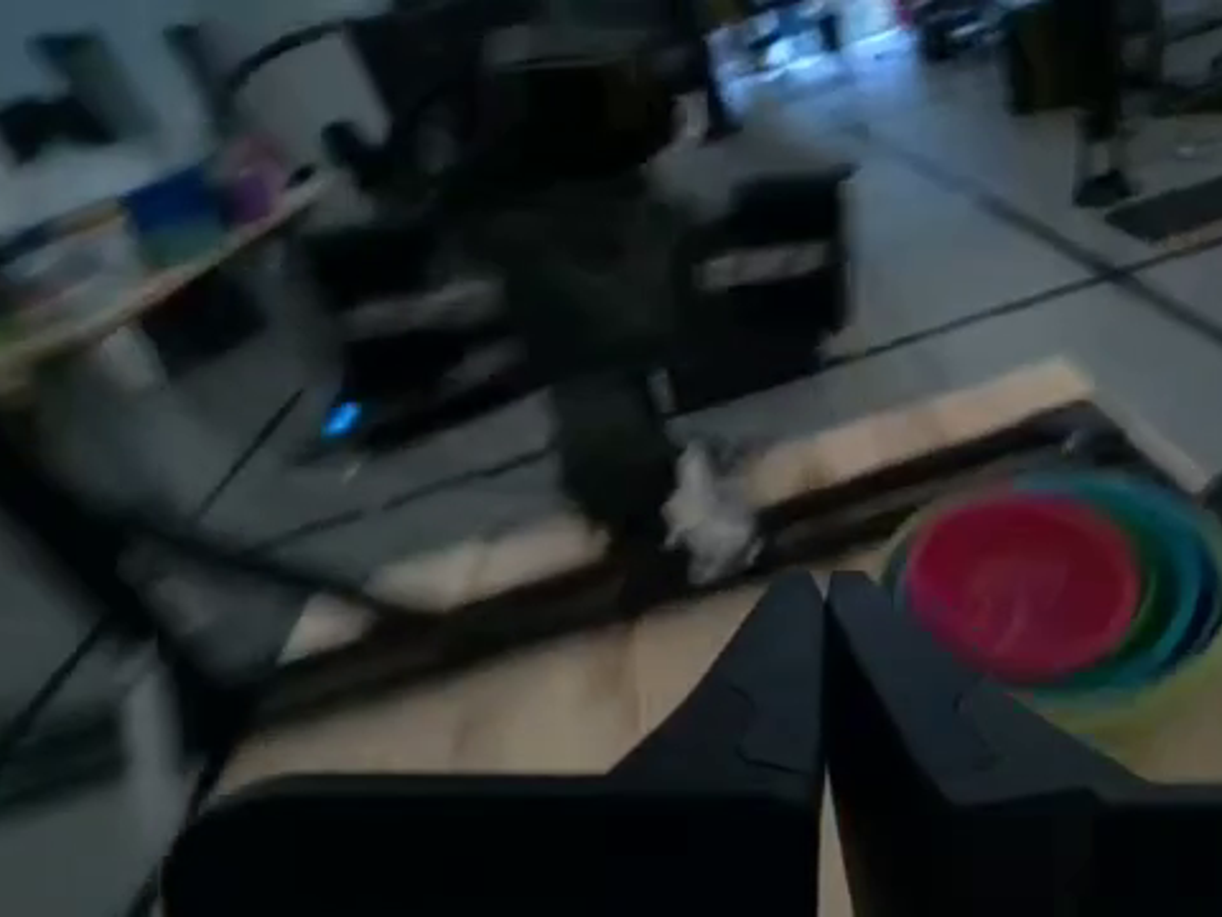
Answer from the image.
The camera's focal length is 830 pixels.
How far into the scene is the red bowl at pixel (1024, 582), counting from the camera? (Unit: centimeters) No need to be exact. It's about 45 centimeters away.
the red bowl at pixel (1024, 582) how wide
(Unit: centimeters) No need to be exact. Somewhere near 12 centimeters.
